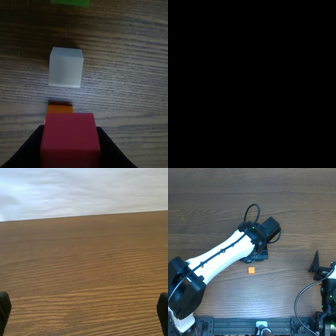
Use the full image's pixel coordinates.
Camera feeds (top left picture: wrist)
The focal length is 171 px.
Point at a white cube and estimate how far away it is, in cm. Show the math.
Position in the image: (66, 68)
Opposite edges: (49, 66), (81, 68)
Apparent size = sqrt((81 - 49)**2 + (68 - 66)**2) = 32 px
True size ~ 2.5 cm
Distance from the camera = focal length * true size / apparent size = 171 * 2.5 / 32 = 13.4 cm
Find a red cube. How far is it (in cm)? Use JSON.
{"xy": [70, 132], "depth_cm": 8.2}
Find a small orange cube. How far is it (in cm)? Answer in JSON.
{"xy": [60, 107], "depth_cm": 17.5}
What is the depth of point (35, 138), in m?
0.082
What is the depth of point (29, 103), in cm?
17.6
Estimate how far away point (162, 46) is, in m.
0.154
